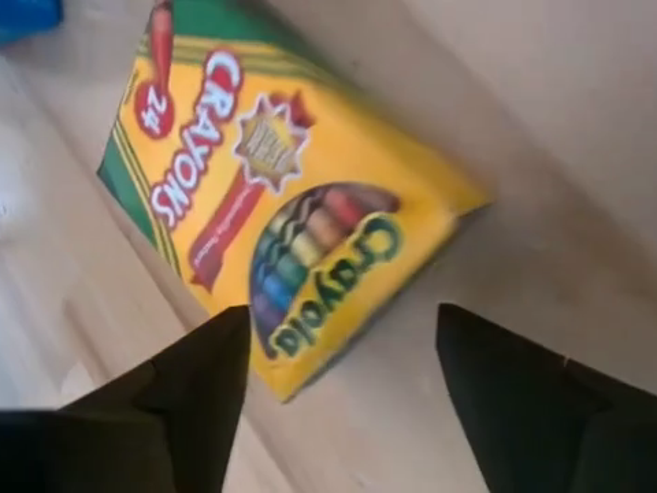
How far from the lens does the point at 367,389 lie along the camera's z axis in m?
0.14

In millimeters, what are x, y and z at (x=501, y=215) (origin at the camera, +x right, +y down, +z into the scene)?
(42, -7, 109)

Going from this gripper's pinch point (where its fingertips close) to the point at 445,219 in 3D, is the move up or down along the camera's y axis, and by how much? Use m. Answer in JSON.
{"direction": "up", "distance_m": 0.025}

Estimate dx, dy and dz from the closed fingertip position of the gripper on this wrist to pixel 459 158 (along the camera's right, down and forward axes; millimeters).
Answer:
(28, -42, 2)

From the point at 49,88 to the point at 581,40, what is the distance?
220mm

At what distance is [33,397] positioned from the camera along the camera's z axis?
28.8 centimetres

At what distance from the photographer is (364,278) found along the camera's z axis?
97 mm

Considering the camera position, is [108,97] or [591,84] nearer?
[591,84]

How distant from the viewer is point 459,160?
112 millimetres

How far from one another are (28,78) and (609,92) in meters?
0.25

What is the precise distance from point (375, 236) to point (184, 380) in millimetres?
48

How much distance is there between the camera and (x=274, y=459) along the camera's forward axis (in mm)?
168

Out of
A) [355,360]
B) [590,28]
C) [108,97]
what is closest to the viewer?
[590,28]

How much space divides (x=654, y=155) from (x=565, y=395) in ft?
0.19

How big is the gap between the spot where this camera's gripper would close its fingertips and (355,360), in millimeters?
35

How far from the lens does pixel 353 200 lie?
0.315ft

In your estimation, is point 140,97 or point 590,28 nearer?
point 590,28

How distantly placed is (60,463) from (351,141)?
7.7cm

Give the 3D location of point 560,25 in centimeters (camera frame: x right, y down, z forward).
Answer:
(4.9, -4.7, 9.6)

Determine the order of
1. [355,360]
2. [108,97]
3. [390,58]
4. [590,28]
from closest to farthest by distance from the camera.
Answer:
[590,28]
[390,58]
[355,360]
[108,97]

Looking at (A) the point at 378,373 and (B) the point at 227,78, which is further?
(A) the point at 378,373

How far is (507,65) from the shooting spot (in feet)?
0.34

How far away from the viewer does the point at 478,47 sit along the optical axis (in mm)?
105

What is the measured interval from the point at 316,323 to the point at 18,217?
0.761ft

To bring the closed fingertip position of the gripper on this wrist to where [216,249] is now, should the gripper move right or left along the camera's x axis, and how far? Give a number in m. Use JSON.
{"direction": "left", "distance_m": 0.035}

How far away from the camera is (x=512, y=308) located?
112 mm

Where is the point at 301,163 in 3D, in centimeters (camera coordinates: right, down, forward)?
(-0.6, -1.9, 10.2)
